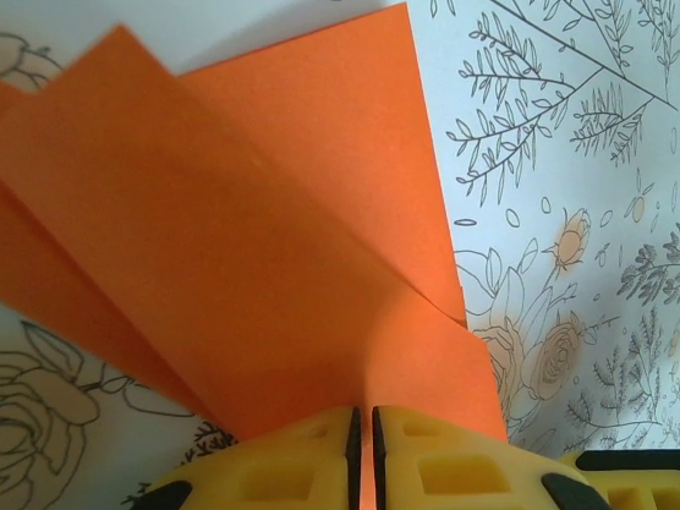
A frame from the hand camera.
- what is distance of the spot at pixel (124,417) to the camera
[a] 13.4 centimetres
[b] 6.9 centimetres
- b
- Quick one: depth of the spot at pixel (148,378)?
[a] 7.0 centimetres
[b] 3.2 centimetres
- a
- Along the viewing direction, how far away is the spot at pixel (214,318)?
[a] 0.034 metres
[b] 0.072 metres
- b
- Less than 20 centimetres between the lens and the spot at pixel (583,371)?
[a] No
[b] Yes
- b
